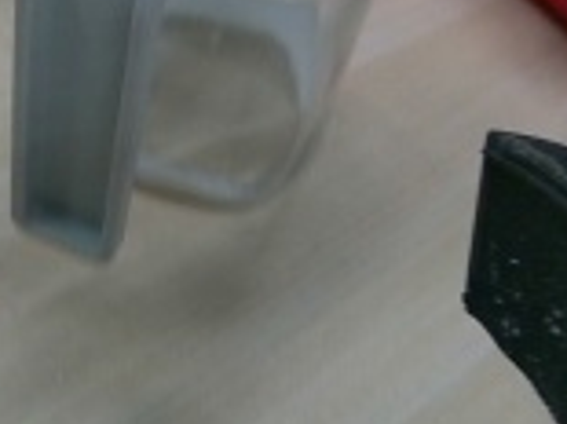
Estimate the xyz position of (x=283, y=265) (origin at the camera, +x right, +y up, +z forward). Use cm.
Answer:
(-0.1, -1.2, 18.7)

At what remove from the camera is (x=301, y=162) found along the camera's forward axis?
20.5 centimetres

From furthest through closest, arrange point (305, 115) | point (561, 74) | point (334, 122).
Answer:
point (561, 74) > point (334, 122) > point (305, 115)

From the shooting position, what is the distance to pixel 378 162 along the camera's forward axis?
21.5 cm

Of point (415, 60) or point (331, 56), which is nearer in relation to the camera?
point (331, 56)

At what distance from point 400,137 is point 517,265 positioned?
129 millimetres

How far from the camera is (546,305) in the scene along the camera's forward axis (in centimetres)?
9.3

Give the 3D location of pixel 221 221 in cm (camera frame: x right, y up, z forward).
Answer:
(-1.5, -0.2, 19.1)

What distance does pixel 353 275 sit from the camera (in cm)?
19.0

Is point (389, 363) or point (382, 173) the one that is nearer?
point (389, 363)

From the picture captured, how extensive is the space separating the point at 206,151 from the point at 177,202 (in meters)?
0.014

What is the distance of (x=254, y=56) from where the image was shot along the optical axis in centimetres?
16.8

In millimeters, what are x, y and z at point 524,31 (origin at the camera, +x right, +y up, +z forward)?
(77, 59, 266)

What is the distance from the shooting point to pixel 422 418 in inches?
6.76

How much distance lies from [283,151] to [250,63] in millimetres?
29

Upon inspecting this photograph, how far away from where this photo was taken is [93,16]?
12.3cm

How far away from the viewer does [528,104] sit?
243 mm

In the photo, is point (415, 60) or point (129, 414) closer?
point (129, 414)

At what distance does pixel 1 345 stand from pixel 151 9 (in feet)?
0.263

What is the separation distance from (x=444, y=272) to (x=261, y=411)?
0.059 metres

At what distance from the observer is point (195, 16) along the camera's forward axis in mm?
163

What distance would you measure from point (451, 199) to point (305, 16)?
0.074 metres

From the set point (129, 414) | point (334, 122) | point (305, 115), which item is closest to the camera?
point (129, 414)
